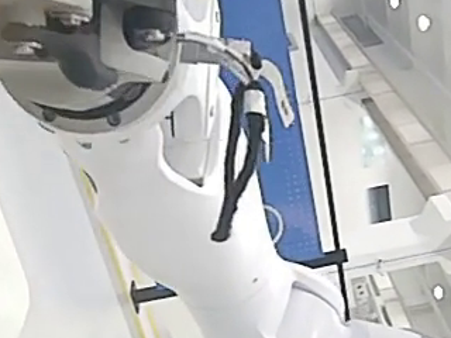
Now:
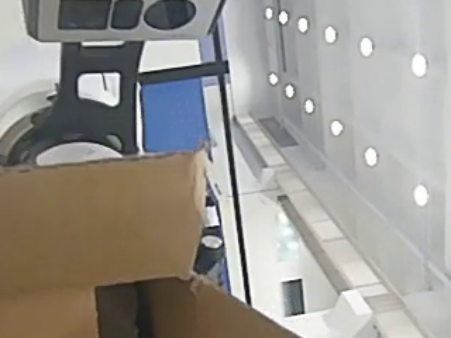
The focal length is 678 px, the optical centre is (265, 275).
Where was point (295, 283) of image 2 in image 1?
[381, 189]
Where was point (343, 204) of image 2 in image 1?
[431, 105]
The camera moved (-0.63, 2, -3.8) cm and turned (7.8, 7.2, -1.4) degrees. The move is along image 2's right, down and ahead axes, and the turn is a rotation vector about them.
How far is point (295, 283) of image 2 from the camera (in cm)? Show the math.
Match in image 1: (381, 189)
Lens distortion: small
Corrected for the turn = (381, 189) rotated by (-7.8, -7.2, 1.4) degrees = (295, 284)
Parallax in y = 284 - 283 = 1 px, too small to triangulate
Estimated depth ≈ 714.7 cm
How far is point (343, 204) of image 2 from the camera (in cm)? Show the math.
Match in image 1: (431, 105)
Lens distortion: small
Corrected for the turn = (431, 105) rotated by (-7.8, -7.2, 1.4) degrees = (343, 206)
Parallax in y = 206 - 204 = 2 px, too small to triangulate
Estimated depth ≈ 771.9 cm
